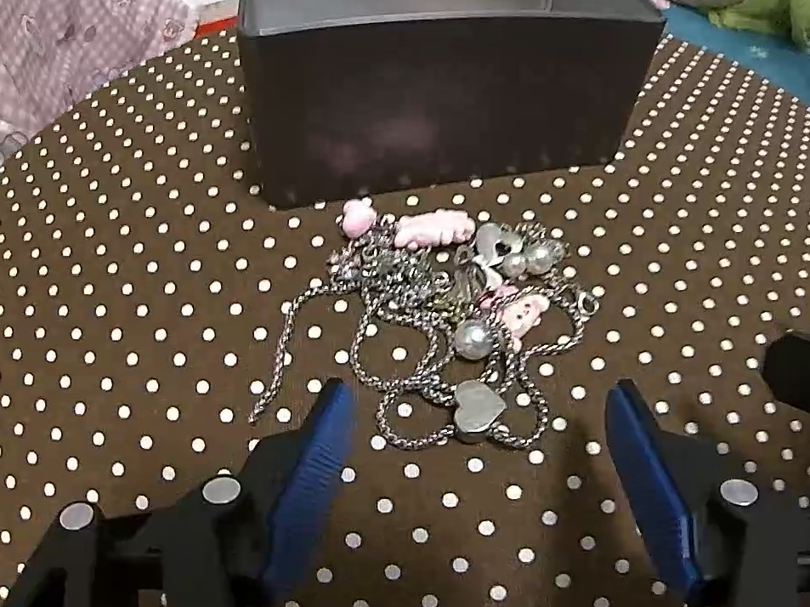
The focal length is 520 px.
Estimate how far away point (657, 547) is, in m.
0.072
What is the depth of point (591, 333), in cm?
15.9
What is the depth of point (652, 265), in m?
0.181
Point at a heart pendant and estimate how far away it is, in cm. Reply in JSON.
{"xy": [481, 405], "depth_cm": 13.0}
